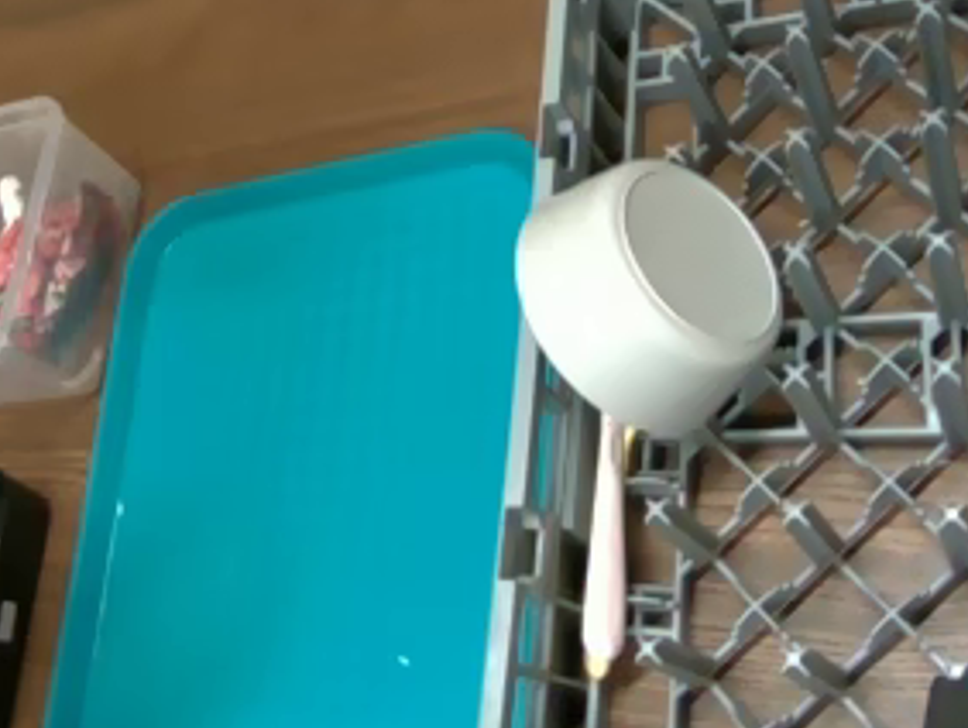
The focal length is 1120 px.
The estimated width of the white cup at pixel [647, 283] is 10cm.
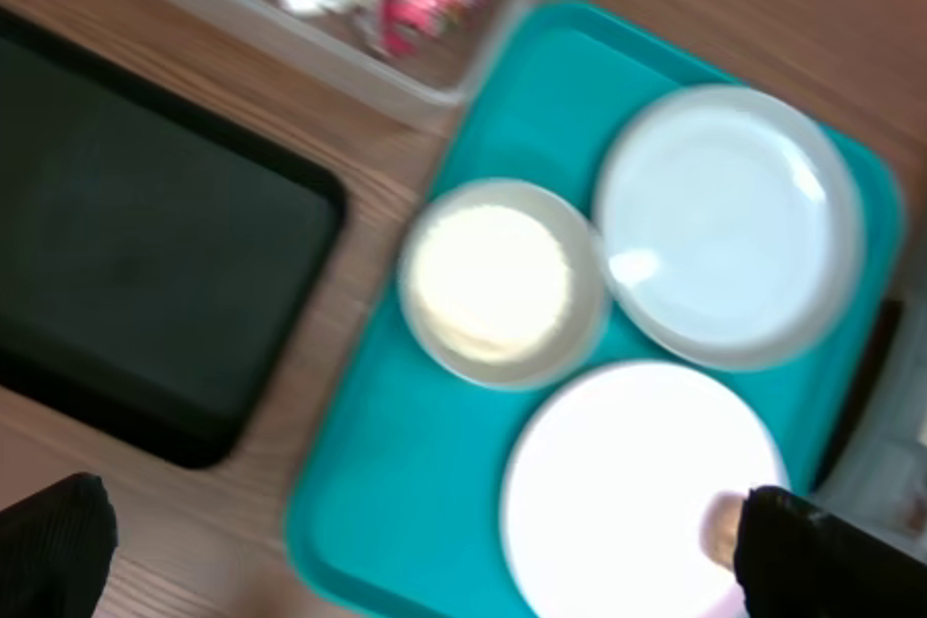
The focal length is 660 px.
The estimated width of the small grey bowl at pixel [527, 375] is 12cm.
